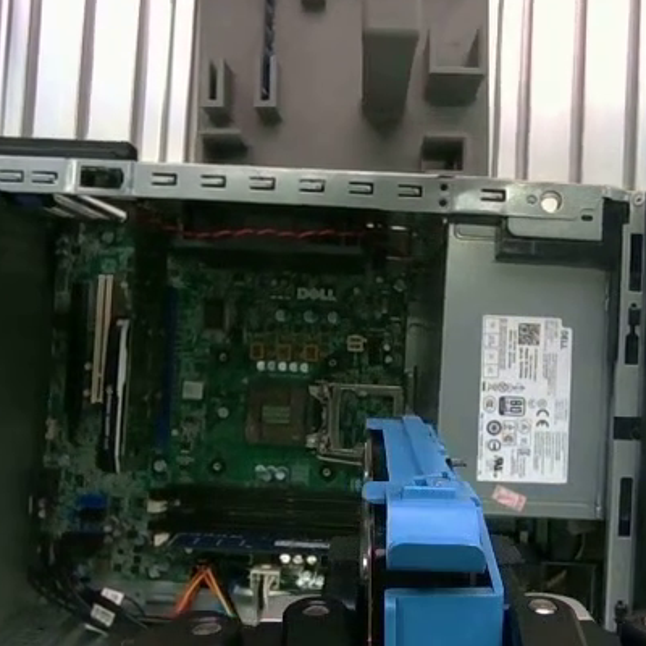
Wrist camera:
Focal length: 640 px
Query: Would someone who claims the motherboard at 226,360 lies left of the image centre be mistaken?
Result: No
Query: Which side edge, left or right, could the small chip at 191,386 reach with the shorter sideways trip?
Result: Left
